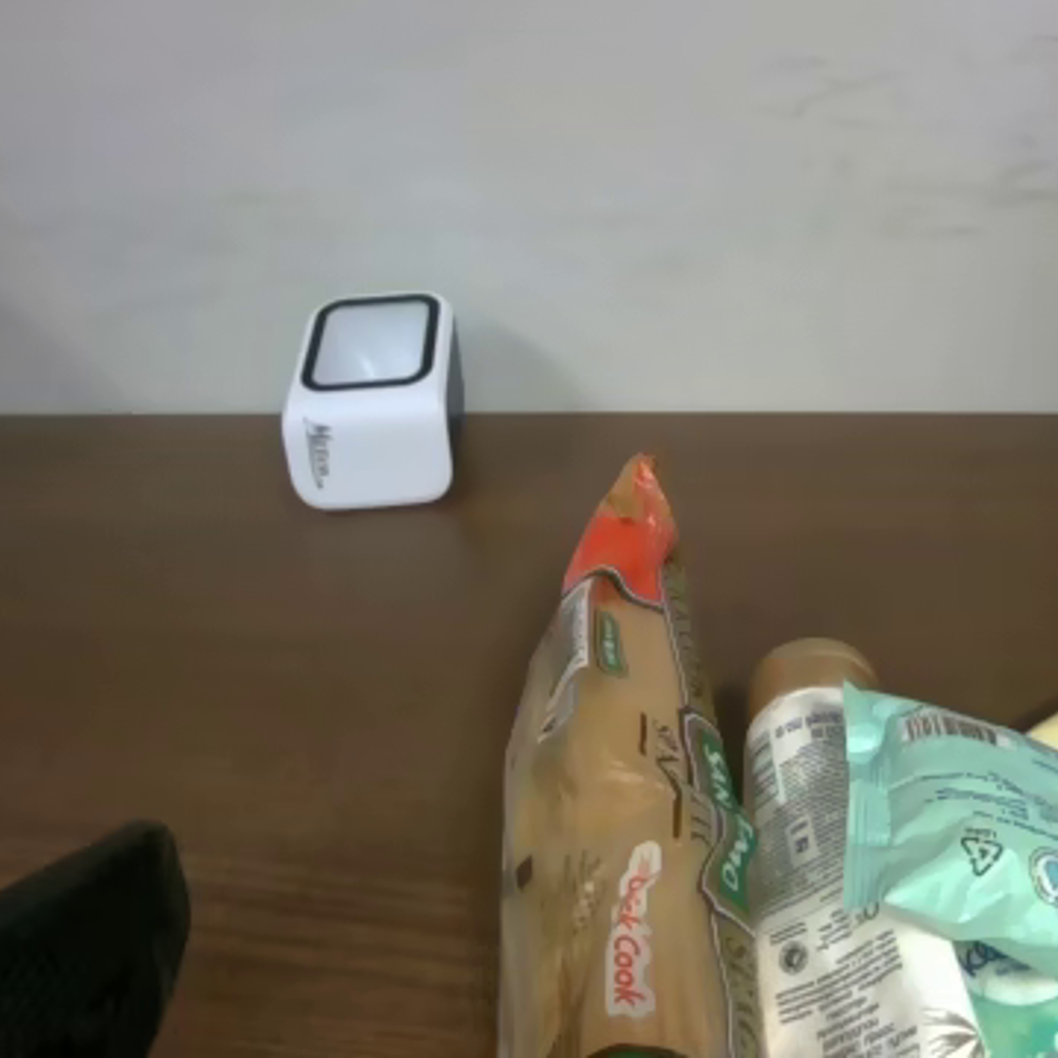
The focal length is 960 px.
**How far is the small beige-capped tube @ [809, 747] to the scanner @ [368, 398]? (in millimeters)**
337

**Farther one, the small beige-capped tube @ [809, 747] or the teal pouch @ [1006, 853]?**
small beige-capped tube

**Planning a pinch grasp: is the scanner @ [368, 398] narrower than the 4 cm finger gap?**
no

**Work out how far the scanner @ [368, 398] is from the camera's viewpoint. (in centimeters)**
51.8

